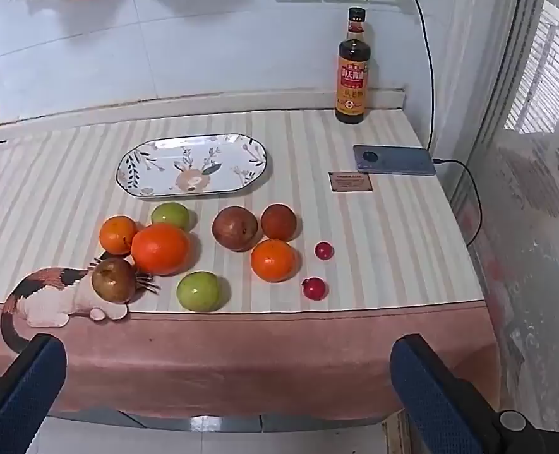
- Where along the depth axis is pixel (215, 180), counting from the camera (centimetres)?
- The camera is 68.1 centimetres from pixel (215, 180).
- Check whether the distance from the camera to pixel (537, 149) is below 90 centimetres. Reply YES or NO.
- YES.
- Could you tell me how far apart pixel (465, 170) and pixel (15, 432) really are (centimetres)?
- roughly 84.9 centimetres
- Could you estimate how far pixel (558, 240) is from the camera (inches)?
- Estimated at 19.3 inches.
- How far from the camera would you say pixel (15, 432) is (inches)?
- It's roughly 2.6 inches from the lens.
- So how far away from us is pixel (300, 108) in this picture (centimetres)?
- I'd say 83.1 centimetres.
